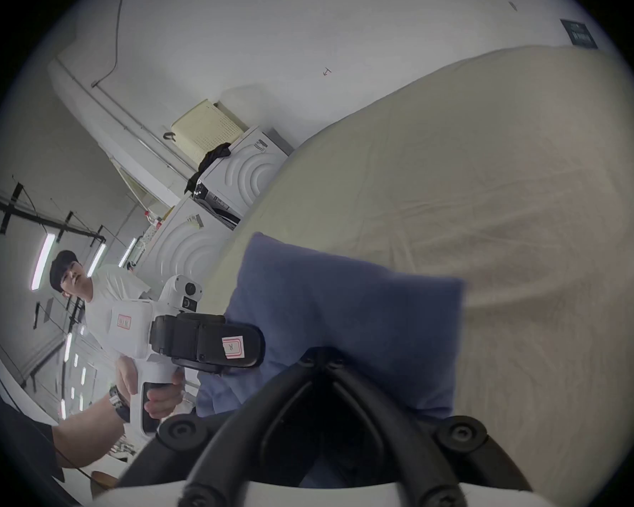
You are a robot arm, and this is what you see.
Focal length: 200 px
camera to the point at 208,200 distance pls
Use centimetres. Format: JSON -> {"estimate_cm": 106}
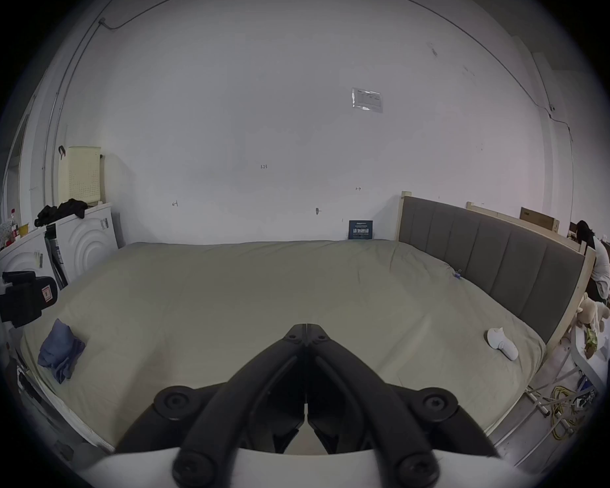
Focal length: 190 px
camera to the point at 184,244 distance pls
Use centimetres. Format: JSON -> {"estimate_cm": 107}
